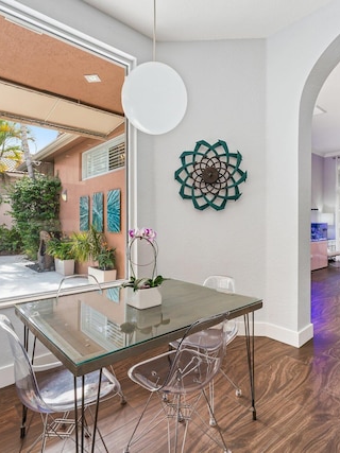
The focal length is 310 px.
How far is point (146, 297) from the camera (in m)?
1.78
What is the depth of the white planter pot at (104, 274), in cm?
293.2
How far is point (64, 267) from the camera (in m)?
2.75
